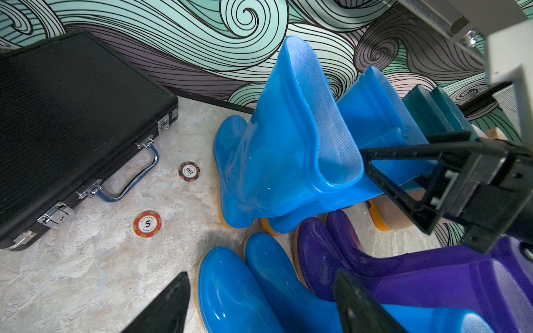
(1) Within the frame, could more equal-width items be lined up side by side to the right of the purple boot at pixel x=474, y=285 than to its left?
Solution: No
(2) Would the left arm have the shorter reach to the purple boot at pixel x=474, y=285, if arms stood at the photo's left and right edges?
Solution: No
